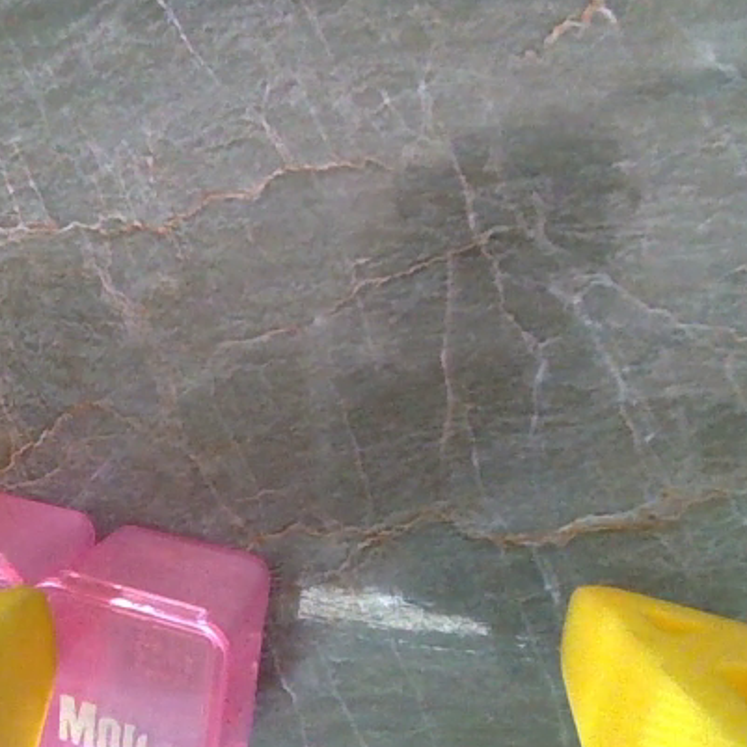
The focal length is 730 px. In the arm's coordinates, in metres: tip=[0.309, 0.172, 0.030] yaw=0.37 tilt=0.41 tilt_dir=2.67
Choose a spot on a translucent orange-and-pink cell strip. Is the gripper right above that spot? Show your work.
Translucent orange-and-pink cell strip: at (149, 651)
Going straight down, the gripper lands at: (336, 571)
Error right in the image ~ -0.019 m
Error up in the image ~ -0.003 m
Image right, in the arm's axes = (cos(yaw), sin(yaw)) = (cos(0.37), sin(0.37)) = (0.932, 0.362)
Image up, in the arm's axes = (-sin(yaw), cos(yaw)) = (-0.362, 0.932)
Move = error right * image right + error up * image up = -0.019 * (0.932, 0.362) + (-0.003) * (-0.362, 0.932) = (-0.017, -0.010) m
Target = tip + move = (0.309, 0.172) + (-0.017, -0.010) = (0.292, 0.162) m
Distance to move = sqrt((-0.017)**2 + (-0.010)**2) = 0.01972 m
Lined up (within 0.02 m)? 0.01972 < 0.02, so yes
